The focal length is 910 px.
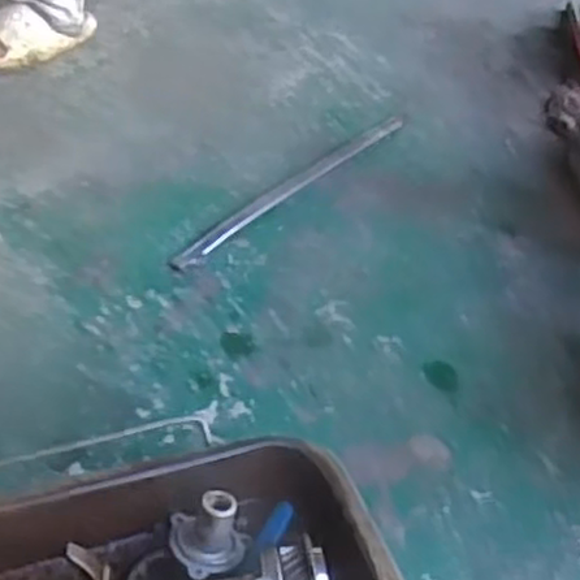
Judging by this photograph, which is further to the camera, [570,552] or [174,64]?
[174,64]

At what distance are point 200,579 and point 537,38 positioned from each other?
1.34m

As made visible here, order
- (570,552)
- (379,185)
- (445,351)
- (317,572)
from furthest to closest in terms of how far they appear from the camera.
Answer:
(379,185) > (445,351) > (570,552) > (317,572)

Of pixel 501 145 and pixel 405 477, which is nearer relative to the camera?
pixel 405 477

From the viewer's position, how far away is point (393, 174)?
1439 millimetres

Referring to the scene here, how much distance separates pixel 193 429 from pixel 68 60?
86.2 cm

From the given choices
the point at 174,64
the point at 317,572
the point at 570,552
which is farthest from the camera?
the point at 174,64

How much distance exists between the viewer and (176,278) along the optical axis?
121.5cm

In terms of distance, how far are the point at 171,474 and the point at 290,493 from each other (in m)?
0.12

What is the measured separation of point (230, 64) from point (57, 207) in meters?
0.50

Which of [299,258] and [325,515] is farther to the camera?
[299,258]

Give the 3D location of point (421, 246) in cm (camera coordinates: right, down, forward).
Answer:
(19.0, -6.3, 131.1)

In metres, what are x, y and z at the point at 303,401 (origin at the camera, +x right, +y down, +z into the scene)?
(0.016, 0.132, 1.082)

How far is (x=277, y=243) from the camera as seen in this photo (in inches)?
50.82

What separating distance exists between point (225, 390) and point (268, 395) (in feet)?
0.17

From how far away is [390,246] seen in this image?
51.51 inches

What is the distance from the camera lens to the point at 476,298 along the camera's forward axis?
122.2cm

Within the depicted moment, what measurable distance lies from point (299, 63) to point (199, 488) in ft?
3.29

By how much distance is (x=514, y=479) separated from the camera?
3.377 feet

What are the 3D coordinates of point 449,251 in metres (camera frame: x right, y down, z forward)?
(0.228, -0.055, 1.300)

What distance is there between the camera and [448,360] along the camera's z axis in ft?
3.73

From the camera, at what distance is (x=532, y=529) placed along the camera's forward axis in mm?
989

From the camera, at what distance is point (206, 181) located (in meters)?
1.34
